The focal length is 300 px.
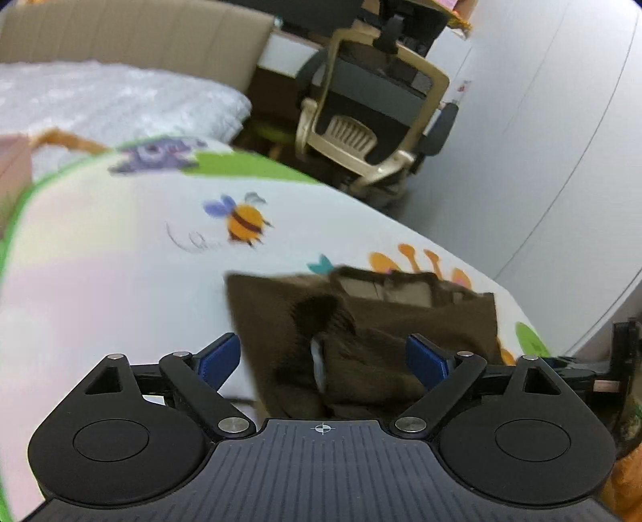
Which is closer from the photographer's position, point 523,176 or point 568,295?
point 568,295

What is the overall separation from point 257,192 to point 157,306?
0.651 feet

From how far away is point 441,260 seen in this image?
0.402m

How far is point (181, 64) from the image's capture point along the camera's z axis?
34.93 inches

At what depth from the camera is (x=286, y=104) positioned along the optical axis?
4.285 ft

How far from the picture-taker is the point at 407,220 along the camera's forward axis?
5.158 feet

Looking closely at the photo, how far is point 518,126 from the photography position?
87.6 centimetres

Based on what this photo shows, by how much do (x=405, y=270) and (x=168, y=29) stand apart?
1224 mm

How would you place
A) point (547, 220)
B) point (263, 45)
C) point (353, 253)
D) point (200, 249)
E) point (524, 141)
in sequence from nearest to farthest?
1. point (200, 249)
2. point (353, 253)
3. point (547, 220)
4. point (524, 141)
5. point (263, 45)

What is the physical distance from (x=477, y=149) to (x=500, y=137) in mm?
134

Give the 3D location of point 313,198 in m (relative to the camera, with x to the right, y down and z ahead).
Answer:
(-0.011, -0.090, 0.397)

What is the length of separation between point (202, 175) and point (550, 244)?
0.957m

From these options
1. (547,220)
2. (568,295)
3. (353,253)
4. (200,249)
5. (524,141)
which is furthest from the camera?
(524,141)

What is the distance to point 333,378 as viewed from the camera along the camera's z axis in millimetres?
145

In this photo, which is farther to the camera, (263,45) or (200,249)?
(263,45)

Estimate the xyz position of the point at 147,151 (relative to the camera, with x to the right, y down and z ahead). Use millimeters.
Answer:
(-261, -172, 374)

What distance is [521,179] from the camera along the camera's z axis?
0.874 m

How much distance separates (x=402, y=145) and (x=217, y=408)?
1113 millimetres

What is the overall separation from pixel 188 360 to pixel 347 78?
1250 millimetres

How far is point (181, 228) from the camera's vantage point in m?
0.273

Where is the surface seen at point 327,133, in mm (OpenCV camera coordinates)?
(22, -521, 1112)

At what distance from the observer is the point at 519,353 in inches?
12.32

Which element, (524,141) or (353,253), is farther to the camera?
(524,141)
